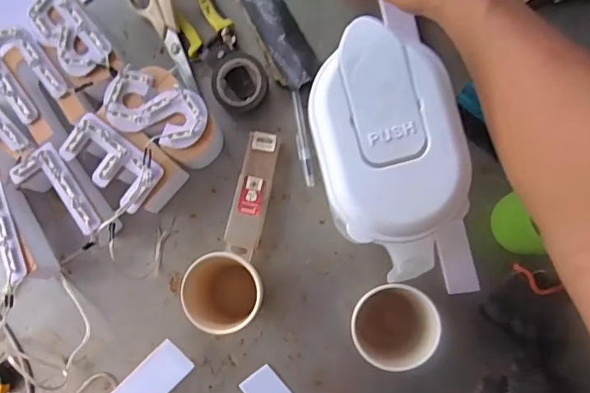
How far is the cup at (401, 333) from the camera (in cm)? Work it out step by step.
Edge pixels: (350, 327), (441, 327)
Real size ~ 8.5 cm
Apparent size = 441 - 350 = 91 px
Focal length ~ 470 px
Distance = focal length * real size / apparent size = 470 * 8.5 / 91 = 43.9 cm
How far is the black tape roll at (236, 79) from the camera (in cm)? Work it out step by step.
Edge pixels: (239, 50), (239, 115)
Real size ~ 7.0 cm
Apparent size = 115 - 50 = 65 px
Distance = focal length * real size / apparent size = 470 * 7.0 / 65 = 50.6 cm
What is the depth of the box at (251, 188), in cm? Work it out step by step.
Edge pixels: (269, 133), (238, 255)
Real size ~ 13.5 cm
Apparent size = sqrt((269 - 238)**2 + (255 - 133)**2) = 126 px
Distance = focal length * real size / apparent size = 470 * 13.5 / 126 = 50.4 cm
